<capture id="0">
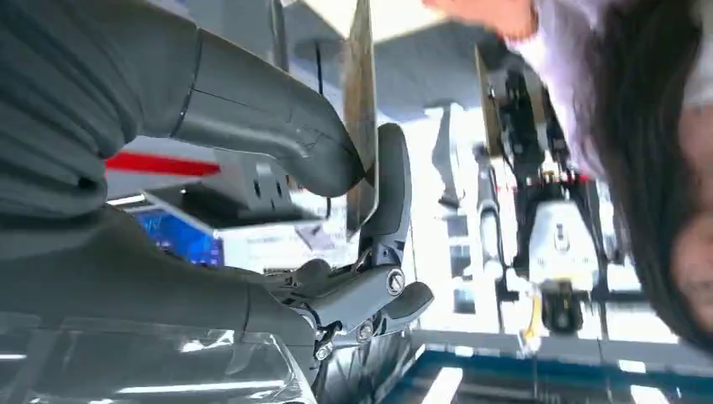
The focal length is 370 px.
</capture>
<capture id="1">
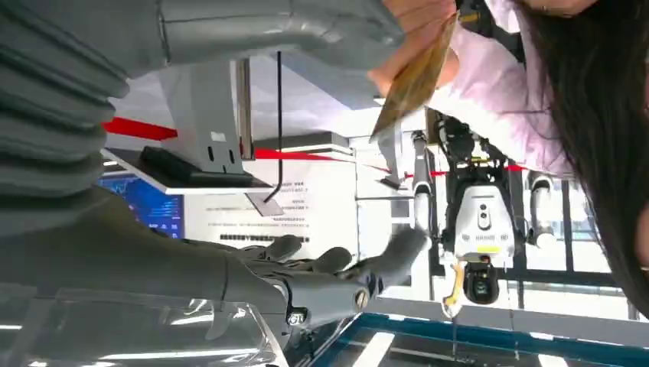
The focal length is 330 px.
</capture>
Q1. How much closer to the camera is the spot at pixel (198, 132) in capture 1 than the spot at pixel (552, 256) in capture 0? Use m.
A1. 0.56 metres

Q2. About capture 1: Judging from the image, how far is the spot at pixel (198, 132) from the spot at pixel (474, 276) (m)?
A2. around 1.48 metres

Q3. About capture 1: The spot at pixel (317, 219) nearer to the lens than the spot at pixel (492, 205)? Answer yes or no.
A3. no

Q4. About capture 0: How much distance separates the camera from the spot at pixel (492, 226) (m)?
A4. around 1.74 metres

